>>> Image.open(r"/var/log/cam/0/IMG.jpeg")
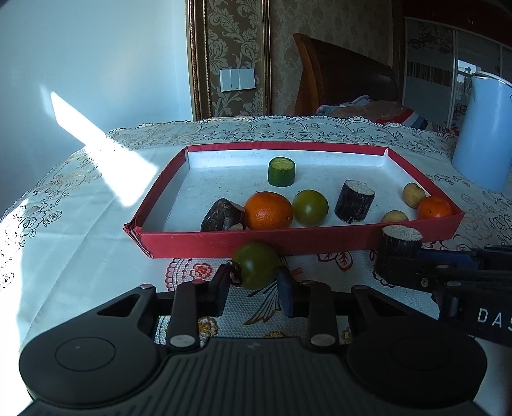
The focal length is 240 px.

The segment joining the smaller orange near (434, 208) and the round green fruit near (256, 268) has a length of 194 mm.
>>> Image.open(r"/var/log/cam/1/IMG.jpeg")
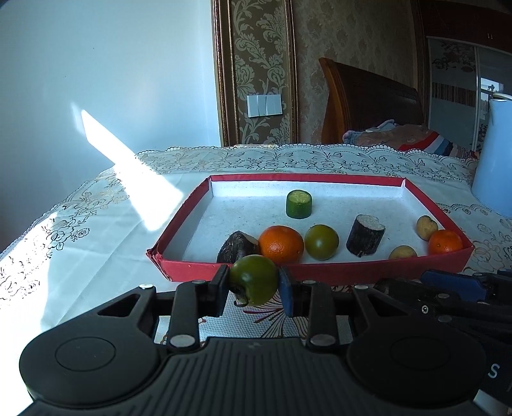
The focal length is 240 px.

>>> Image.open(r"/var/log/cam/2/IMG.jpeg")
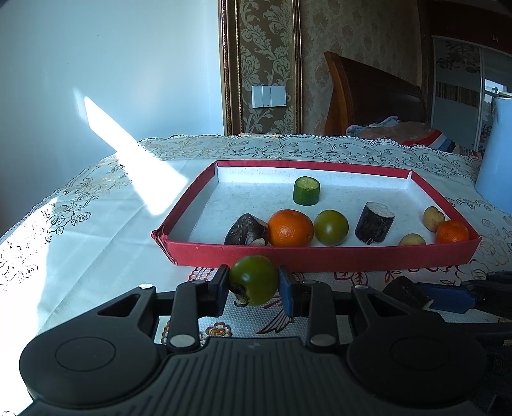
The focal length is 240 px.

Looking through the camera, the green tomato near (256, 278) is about 142 mm away.
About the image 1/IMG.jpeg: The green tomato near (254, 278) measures 25 mm across.
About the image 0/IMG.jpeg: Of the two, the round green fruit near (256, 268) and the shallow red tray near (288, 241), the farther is the shallow red tray.
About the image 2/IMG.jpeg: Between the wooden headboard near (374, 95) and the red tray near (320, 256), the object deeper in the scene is the wooden headboard.
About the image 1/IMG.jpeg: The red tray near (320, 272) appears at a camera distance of 183 mm.
